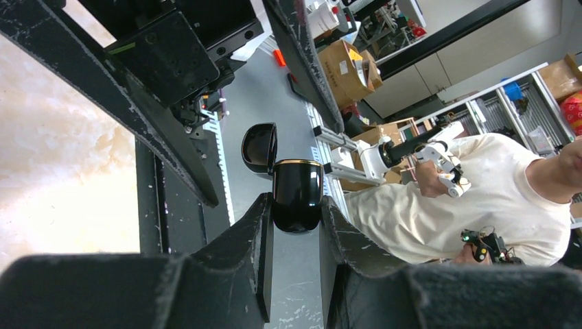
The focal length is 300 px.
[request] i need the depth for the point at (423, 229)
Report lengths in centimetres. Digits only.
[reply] 102.8
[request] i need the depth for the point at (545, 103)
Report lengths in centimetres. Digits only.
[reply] 300.1
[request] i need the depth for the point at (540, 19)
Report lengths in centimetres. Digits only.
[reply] 352.3
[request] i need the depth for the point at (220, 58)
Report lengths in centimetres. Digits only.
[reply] 18.9
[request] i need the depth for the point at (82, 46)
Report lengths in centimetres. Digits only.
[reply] 11.7
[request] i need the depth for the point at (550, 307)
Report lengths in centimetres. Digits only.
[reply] 3.0
